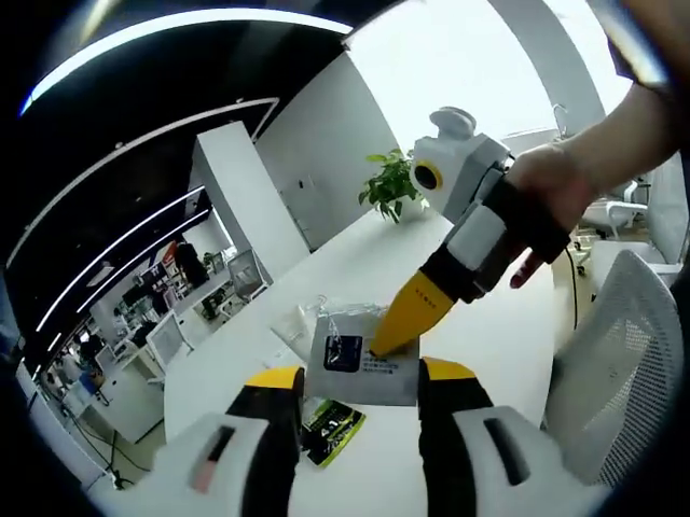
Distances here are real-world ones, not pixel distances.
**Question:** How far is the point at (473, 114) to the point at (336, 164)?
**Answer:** 74.5in

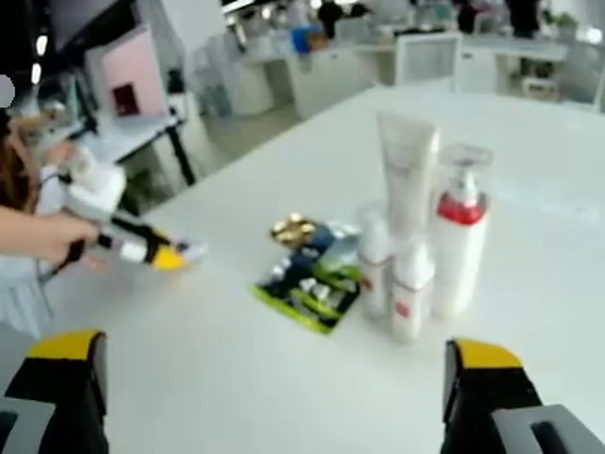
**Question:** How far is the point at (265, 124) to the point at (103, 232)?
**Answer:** 128.2in

